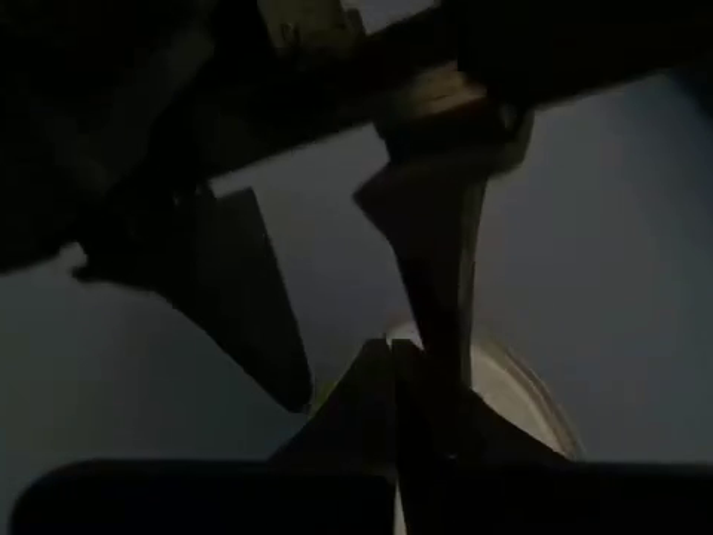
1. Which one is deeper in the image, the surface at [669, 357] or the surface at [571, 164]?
The surface at [571, 164]
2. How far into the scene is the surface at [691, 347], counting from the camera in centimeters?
Approx. 21.2 cm
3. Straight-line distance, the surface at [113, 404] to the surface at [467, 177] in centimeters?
Approx. 16.0 cm
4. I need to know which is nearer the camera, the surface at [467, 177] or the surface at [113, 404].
The surface at [467, 177]
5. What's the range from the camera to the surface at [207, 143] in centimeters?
Approx. 10.6 cm
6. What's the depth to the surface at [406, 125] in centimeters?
Approx. 9.2 cm
